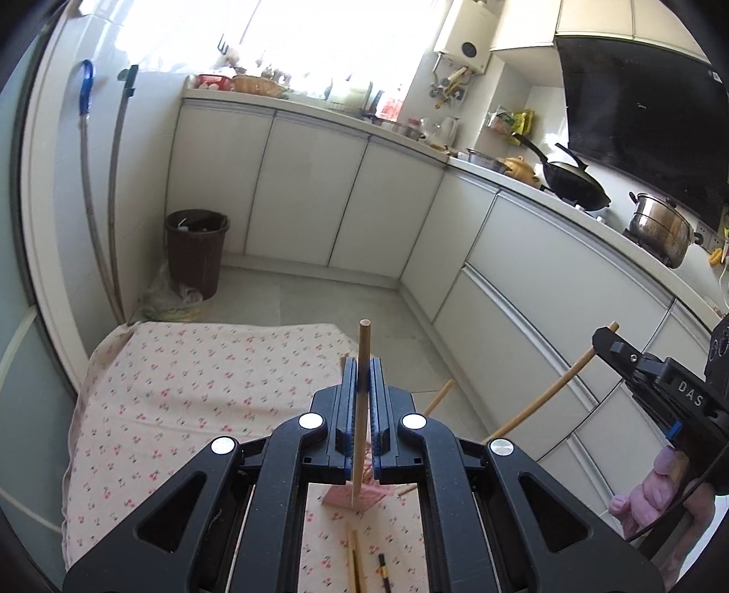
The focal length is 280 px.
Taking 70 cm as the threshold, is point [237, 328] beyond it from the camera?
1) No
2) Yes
1) No
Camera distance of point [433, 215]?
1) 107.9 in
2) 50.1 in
2) 50.1 in
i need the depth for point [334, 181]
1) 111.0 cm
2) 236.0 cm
1) 111.0 cm
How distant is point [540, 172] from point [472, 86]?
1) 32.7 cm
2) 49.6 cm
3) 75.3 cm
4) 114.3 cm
3) 75.3 cm
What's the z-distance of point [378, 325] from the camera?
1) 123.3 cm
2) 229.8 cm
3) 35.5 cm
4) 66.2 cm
1) 123.3 cm
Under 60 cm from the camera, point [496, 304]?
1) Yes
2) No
2) No
